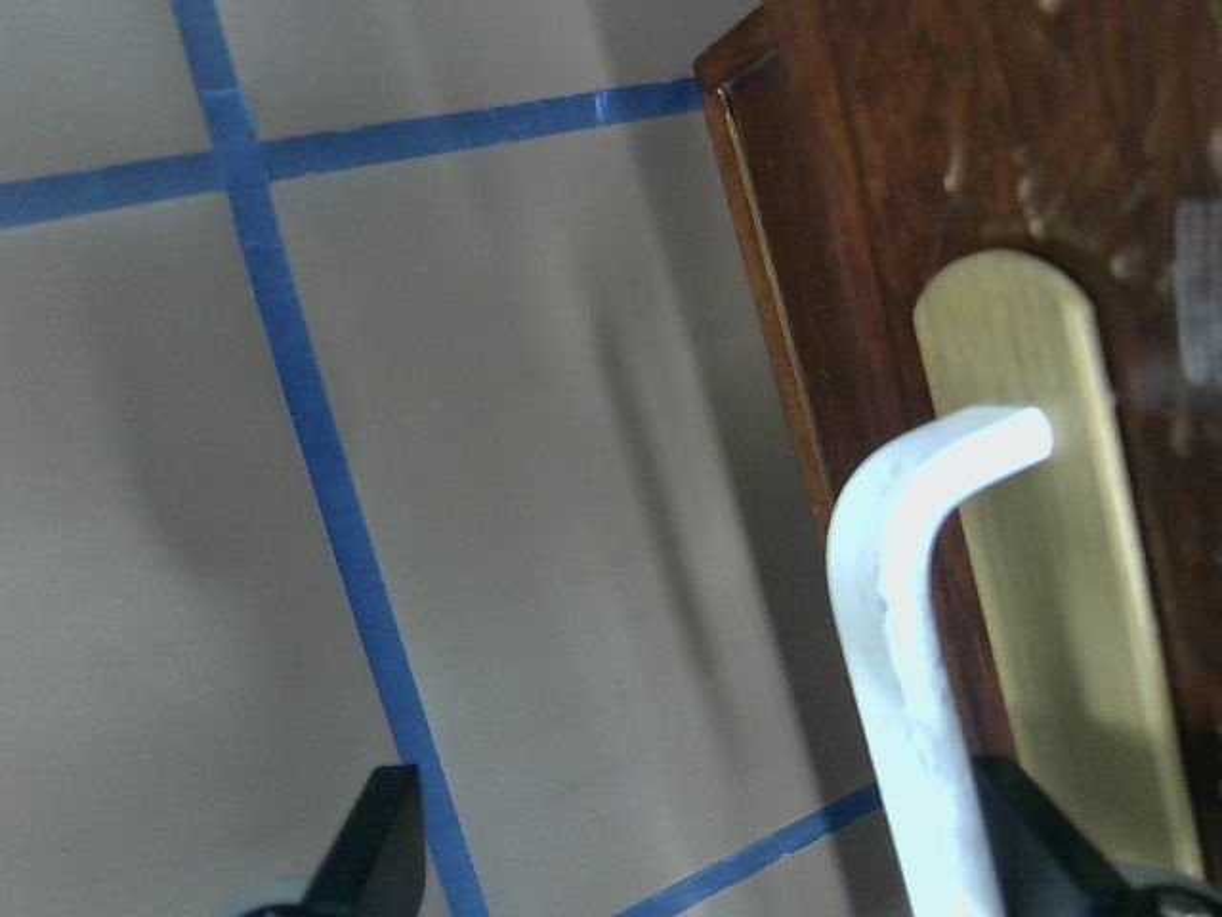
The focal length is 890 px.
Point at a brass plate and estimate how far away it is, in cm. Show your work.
Pixel: (1007, 335)
Edges: (979, 587), (1140, 554)
Span in the image = √((1140 − 979)² + (587 − 554)²) = 164 px
Real span ≈ 3.2 cm
Depth = focal length × real span ÷ span in the image = 890 × 3.2 ÷ 164 = 17.4 cm
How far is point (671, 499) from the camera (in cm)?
28.9
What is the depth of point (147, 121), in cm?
22.4
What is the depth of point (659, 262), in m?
0.28
